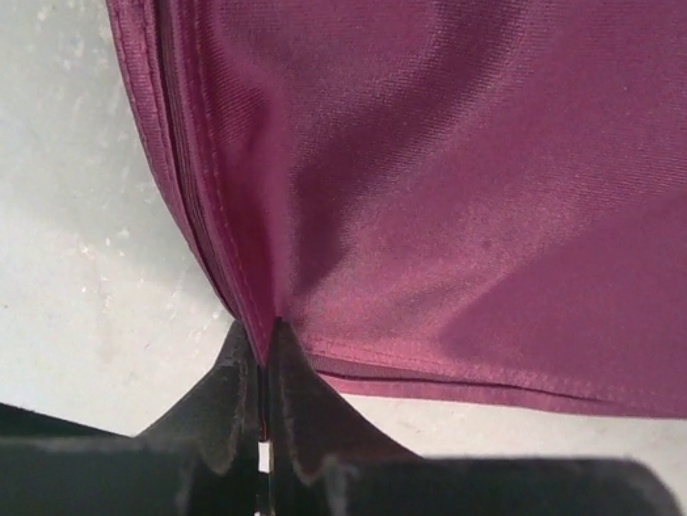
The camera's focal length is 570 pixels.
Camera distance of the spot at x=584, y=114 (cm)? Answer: 11.9 cm from the camera.
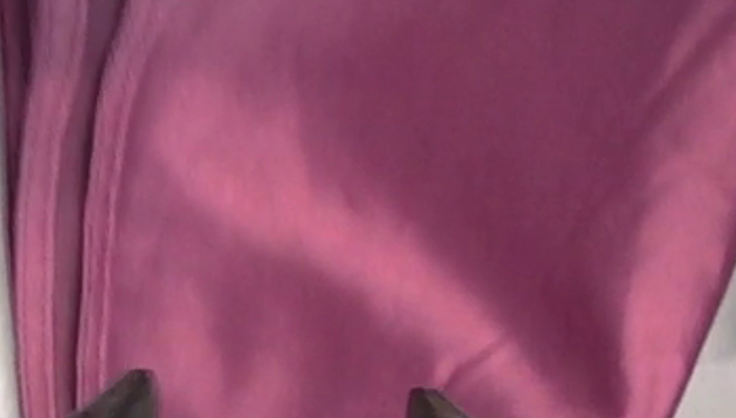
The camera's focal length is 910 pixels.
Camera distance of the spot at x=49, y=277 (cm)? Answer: 17.3 cm from the camera.
